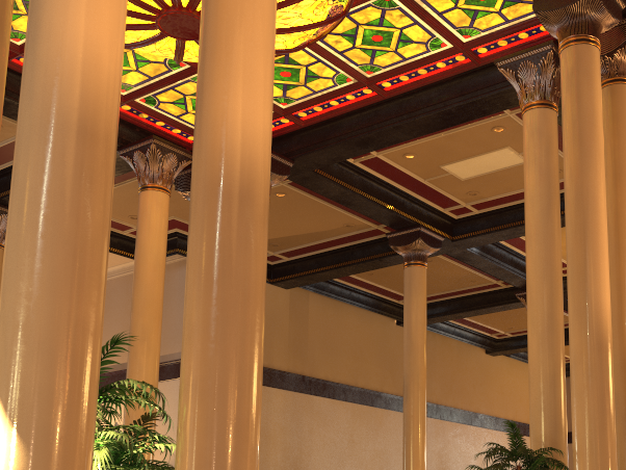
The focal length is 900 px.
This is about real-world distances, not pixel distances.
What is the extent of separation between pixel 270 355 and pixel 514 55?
885 cm

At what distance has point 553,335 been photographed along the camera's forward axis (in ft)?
26.7

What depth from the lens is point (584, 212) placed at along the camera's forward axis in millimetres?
7316

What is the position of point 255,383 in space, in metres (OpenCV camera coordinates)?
(-0.24, 0.64, 3.96)

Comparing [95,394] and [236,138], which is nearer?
[95,394]

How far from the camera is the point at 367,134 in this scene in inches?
433

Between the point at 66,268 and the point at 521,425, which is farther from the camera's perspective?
the point at 521,425

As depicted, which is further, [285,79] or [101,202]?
[285,79]

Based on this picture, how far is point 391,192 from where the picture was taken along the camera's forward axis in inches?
522

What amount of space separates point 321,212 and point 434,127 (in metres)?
3.89

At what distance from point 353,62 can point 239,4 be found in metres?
5.70

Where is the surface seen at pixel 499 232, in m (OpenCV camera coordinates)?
(2.89, -0.06, 13.93)

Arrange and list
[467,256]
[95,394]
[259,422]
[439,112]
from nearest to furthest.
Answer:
[95,394], [259,422], [439,112], [467,256]

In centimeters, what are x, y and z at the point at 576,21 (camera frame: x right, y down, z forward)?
(226, -186, 791)

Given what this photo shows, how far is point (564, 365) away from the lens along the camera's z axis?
812 cm

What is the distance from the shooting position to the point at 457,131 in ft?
37.4

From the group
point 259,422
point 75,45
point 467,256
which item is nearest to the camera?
point 75,45

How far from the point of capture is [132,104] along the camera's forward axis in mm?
11165

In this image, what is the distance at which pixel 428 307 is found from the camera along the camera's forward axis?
62.4 ft

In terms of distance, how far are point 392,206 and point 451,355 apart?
8.68m

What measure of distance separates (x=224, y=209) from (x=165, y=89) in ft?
23.0

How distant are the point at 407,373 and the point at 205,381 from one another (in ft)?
31.9

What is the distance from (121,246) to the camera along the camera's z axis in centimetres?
1559
